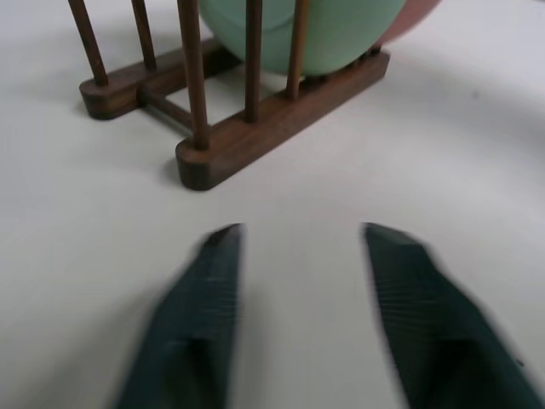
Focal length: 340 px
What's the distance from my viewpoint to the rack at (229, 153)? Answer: Depth: 18.9 centimetres.
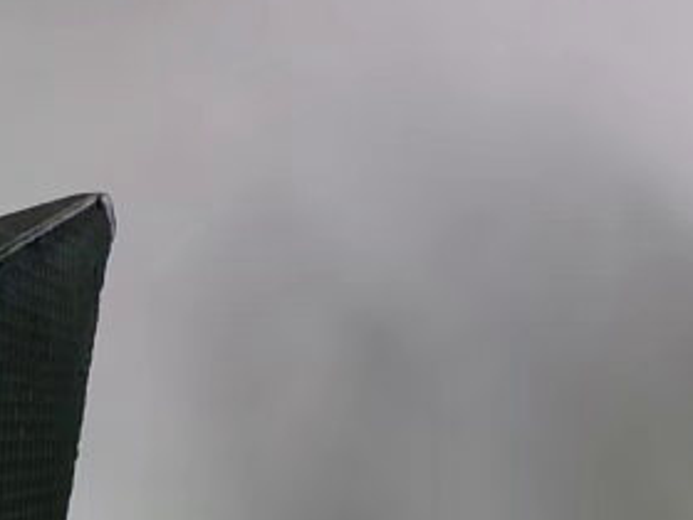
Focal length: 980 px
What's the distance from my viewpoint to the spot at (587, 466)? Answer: Depth: 16.3 centimetres.
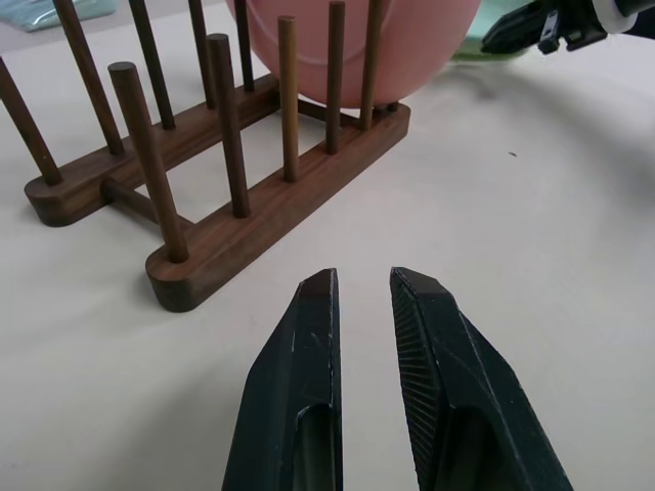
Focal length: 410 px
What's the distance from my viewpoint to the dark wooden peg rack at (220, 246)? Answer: Depth: 18.5 centimetres.
